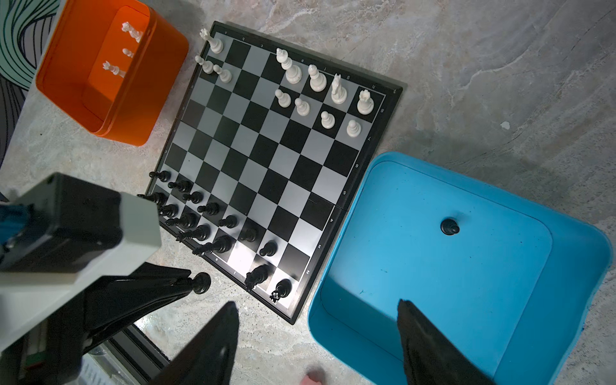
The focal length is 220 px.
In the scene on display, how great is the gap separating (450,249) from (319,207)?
14.4cm

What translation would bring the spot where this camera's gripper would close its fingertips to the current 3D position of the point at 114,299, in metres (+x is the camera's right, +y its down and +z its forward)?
(-0.134, 0.018, 0.049)

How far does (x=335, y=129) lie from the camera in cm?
25.2

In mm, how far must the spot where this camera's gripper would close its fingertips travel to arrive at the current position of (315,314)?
150

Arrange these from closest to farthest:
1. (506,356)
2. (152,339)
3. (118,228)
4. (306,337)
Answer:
(118,228) → (506,356) → (306,337) → (152,339)

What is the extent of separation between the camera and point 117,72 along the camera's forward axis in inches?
13.25

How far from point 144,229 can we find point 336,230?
0.175 metres

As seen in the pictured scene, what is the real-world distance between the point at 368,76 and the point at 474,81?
0.111 metres

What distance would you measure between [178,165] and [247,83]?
14.9 cm

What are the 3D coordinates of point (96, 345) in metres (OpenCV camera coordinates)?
(-0.161, 0.107, 0.158)

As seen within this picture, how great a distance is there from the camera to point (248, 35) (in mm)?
292

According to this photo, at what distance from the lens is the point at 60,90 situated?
0.363 meters

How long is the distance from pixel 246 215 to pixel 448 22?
0.315 m

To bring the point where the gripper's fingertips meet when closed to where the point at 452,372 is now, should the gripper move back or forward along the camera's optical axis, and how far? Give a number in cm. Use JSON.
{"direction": "back", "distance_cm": 3.5}

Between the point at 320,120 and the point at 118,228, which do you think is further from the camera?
the point at 320,120

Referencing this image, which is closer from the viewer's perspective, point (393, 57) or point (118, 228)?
point (118, 228)

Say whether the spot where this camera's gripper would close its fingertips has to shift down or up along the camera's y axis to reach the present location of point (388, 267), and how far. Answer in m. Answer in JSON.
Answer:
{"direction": "down", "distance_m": 0.031}

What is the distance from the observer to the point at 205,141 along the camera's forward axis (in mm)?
301

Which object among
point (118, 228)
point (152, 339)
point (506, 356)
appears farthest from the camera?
point (152, 339)

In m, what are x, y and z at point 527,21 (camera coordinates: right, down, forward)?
(0.218, -0.164, 0.223)

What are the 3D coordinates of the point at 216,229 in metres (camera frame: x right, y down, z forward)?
(-0.134, 0.050, 0.287)

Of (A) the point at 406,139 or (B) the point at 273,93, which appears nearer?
(A) the point at 406,139

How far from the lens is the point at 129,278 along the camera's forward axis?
0.159 meters

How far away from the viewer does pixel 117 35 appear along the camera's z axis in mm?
377

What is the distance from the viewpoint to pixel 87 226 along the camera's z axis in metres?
0.091

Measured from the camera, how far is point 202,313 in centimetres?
30.5

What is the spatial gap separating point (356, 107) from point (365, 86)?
0.025 m
